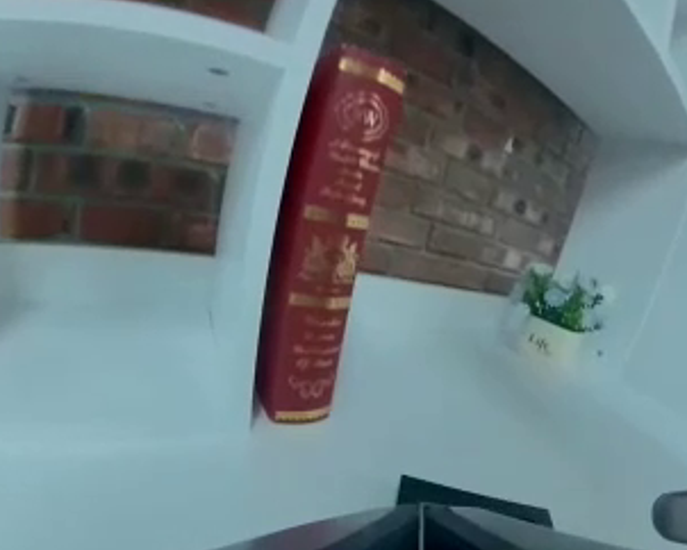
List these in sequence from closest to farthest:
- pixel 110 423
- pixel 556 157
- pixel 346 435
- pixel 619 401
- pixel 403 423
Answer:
pixel 110 423
pixel 346 435
pixel 403 423
pixel 619 401
pixel 556 157

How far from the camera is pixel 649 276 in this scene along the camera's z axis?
0.51m

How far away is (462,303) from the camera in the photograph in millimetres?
593

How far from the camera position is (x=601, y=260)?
600 millimetres

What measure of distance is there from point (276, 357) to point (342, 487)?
10.1 cm

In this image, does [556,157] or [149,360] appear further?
[556,157]

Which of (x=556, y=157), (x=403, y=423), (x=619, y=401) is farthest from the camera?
(x=556, y=157)

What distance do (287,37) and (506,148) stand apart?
0.57 m

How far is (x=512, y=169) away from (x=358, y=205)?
0.56 meters

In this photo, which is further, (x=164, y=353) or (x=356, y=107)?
(x=164, y=353)

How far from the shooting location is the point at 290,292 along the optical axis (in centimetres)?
23.3

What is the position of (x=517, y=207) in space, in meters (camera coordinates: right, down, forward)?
(0.367, -0.158, 0.687)

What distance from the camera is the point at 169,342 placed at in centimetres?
32.7

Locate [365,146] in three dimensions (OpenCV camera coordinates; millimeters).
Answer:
(12, -82, 219)

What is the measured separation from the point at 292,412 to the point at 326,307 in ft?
0.29

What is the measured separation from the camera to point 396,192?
1.876 feet

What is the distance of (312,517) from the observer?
16.8cm

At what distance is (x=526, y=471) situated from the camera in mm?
229

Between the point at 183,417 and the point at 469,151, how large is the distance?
0.60 meters

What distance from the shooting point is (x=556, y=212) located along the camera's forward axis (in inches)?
29.16

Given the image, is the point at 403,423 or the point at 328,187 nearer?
the point at 328,187

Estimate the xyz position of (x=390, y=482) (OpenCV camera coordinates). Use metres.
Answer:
(0.028, 0.141, 0.204)

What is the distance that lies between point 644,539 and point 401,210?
552 mm
